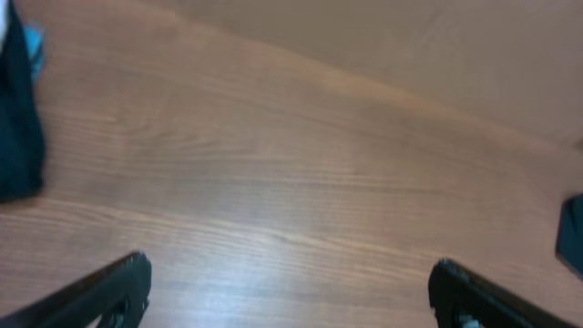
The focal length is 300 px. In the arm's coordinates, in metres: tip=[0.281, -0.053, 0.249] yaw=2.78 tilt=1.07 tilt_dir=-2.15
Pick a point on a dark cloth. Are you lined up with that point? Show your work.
Dark cloth: pixel (21, 133)
Going straight down, the gripper lands at: (196, 324)
Offset right in the picture ≈ -0.195 m
Offset up in the picture ≈ 0.150 m
Picture right, in the arm's axes = (cos(yaw), sin(yaw)) = (cos(2.78), sin(2.78)) = (-0.935, 0.354)
Picture up, in the arm's axes = (-sin(yaw), cos(yaw)) = (-0.354, -0.935)
Move = offset right · picture right + offset up · picture up = -0.195 · (-0.935, 0.354) + 0.150 · (-0.354, -0.935) = (0.129, -0.209) m
Target = tip + move = (0.281, -0.053) + (0.129, -0.209) = (0.410, -0.262) m
Length of the move = √(0.129² + (-0.209)²) = 0.246 m
Lined up (within 0.02 m)? 0.246 ≥ 0.02, so no
